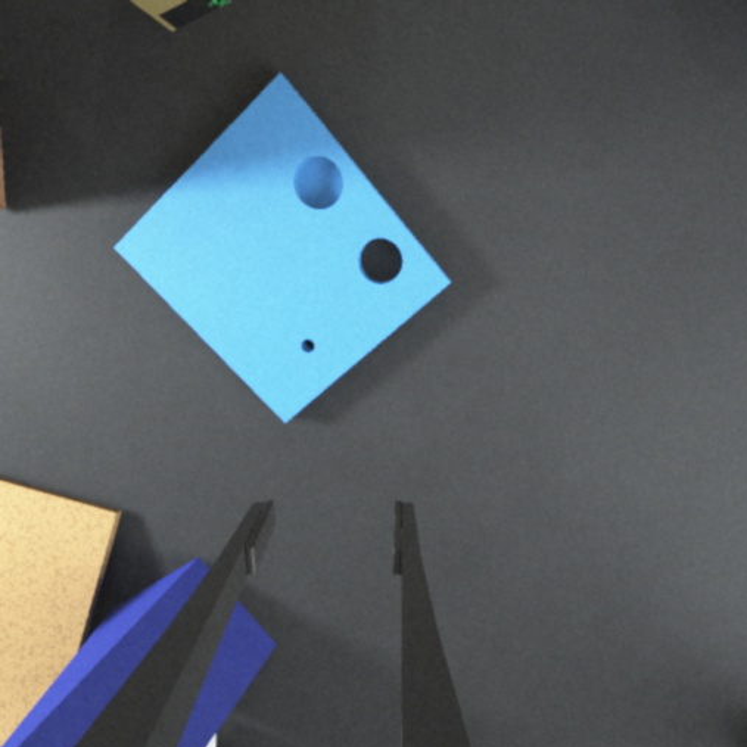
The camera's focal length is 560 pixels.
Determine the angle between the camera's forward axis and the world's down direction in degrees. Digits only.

16

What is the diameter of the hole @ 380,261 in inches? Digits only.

0.9

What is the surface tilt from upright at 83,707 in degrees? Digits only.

26

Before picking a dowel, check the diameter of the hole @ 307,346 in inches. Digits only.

0.3

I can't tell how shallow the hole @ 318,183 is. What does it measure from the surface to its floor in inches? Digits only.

0.3

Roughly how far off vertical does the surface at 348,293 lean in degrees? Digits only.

90

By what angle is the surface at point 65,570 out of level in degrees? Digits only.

15

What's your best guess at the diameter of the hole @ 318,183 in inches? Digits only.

0.9

